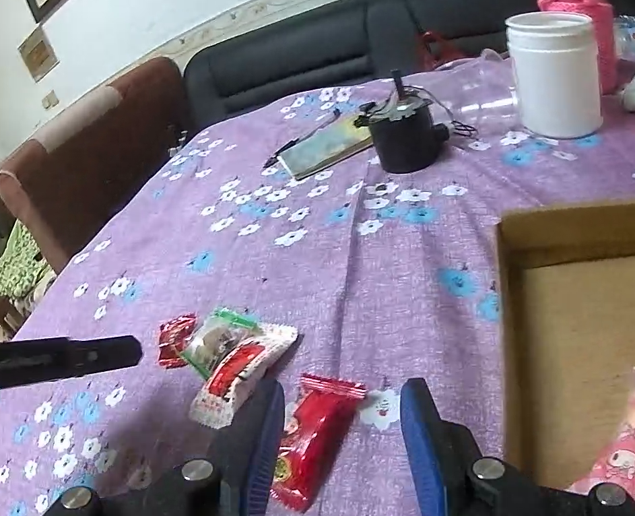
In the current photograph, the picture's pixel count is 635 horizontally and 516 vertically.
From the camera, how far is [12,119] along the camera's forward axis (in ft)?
7.498

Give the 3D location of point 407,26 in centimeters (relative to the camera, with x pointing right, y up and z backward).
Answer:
(28.4, 77.2, -119.8)

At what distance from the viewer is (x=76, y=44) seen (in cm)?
180.0

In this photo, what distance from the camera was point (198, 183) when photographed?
1.769ft

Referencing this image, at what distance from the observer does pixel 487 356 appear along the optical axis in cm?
19.4

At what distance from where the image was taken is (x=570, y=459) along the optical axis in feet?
0.442

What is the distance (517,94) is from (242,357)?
33.0 cm

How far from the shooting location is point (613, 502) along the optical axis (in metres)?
0.056

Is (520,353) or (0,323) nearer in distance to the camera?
(520,353)

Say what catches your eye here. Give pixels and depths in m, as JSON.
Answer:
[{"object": "red packet", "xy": [316, 439], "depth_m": 0.181}, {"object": "notebook", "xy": [329, 146], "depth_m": 0.453}, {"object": "brown chair", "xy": [90, 146], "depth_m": 1.334}, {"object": "white jar", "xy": [555, 75], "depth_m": 0.284}, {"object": "pink-sleeved bottle", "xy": [582, 5], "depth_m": 0.298}]

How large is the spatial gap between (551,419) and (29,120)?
3163 mm

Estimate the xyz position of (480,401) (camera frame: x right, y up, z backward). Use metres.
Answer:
(0.077, -0.067, -0.176)

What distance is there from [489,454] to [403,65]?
132.7 centimetres

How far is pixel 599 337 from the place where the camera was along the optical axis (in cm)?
17.1

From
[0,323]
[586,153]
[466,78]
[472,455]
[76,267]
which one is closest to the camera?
[472,455]

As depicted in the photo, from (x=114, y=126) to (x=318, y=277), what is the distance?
4.882 ft

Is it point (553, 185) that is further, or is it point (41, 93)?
point (41, 93)

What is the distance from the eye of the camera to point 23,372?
13.9 centimetres
